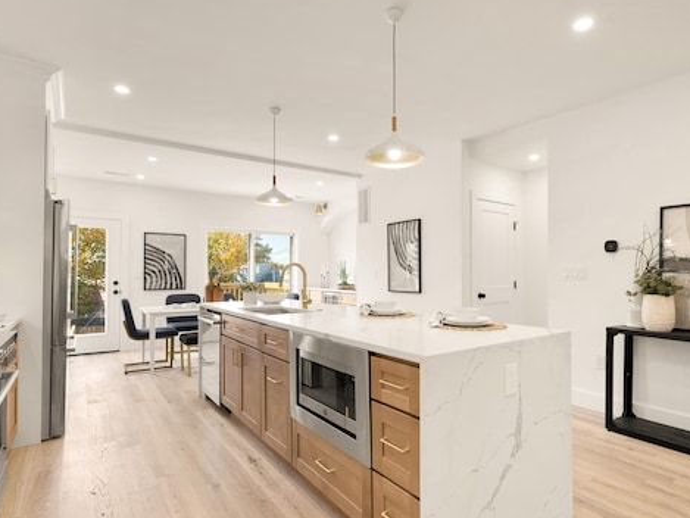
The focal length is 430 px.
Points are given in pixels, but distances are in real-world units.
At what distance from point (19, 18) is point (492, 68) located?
2.99m

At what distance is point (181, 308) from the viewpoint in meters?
5.27

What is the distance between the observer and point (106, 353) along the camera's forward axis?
6.54 m

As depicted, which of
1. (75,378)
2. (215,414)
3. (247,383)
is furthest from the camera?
(75,378)

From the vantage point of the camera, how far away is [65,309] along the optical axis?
10.5 ft

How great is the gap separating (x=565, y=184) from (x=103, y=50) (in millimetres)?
3733

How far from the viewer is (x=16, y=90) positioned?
313cm

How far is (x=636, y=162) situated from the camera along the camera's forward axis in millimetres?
3264

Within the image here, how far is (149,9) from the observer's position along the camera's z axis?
8.29 feet

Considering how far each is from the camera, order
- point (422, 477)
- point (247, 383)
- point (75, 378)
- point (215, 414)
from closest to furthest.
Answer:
point (422, 477) < point (247, 383) < point (215, 414) < point (75, 378)

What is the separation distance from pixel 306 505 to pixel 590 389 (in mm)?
2677

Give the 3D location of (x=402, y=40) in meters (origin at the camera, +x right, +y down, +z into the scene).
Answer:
(0.37, -1.39, 2.75)

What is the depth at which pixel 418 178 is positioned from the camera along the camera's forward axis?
5274 millimetres

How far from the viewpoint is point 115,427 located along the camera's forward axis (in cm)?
334

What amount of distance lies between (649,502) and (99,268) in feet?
23.4

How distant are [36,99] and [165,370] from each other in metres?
3.36

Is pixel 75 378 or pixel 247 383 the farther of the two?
pixel 75 378

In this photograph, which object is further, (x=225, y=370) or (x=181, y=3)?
(x=225, y=370)

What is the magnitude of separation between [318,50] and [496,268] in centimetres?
323

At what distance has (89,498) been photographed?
229 cm

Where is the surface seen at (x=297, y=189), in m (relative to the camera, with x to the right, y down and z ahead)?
(-0.78, -1.18, 7.37)

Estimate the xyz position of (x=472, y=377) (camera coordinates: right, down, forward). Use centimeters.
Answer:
(49, 45, 159)

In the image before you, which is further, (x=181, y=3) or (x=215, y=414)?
(x=215, y=414)
